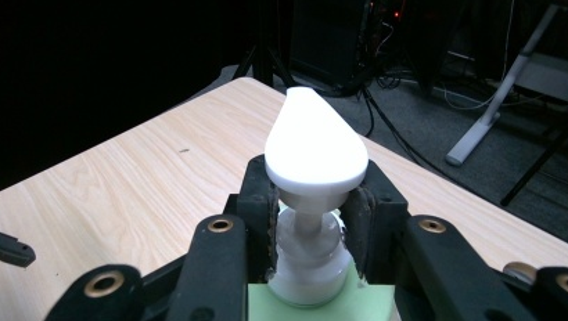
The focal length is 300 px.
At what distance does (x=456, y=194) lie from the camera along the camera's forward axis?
15.94 inches

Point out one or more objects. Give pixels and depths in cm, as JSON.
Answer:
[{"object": "collar", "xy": [308, 238], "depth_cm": 11.6}]

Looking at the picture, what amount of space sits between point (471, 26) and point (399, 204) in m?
2.020

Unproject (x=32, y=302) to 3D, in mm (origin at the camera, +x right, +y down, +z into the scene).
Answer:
(-251, 142, 299)

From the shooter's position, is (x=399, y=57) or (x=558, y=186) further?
(x=399, y=57)

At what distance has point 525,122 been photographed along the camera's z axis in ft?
5.087

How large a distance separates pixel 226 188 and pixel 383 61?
5.545 ft

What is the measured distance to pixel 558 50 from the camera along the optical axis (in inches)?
49.08

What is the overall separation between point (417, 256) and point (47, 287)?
0.385 meters

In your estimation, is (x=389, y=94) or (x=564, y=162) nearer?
(x=564, y=162)

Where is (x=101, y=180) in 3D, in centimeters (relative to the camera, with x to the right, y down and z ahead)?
(-25.4, 2.8, 41.7)

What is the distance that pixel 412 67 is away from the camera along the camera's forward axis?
1.769m

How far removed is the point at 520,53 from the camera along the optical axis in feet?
4.050

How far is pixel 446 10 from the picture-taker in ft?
4.342

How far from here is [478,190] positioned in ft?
4.030

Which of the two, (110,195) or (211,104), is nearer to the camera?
(110,195)

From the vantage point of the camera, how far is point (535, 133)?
1485 mm

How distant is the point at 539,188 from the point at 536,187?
1.0 centimetres
